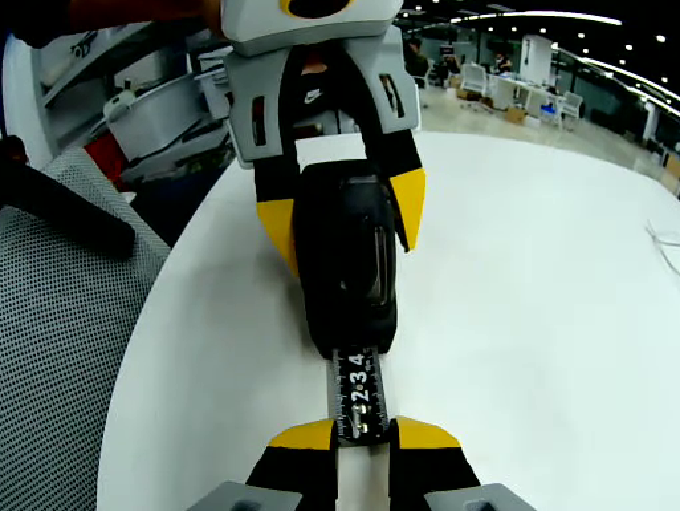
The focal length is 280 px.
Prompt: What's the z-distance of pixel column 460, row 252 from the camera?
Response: About 201 millimeters.

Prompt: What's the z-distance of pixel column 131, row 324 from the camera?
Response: About 198 millimeters.

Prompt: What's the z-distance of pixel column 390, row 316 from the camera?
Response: About 131 millimeters.

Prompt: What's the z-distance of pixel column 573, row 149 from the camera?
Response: About 2384 millimeters.

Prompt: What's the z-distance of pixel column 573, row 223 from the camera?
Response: About 226 millimeters.

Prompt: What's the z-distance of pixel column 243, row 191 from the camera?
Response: About 318 millimeters.

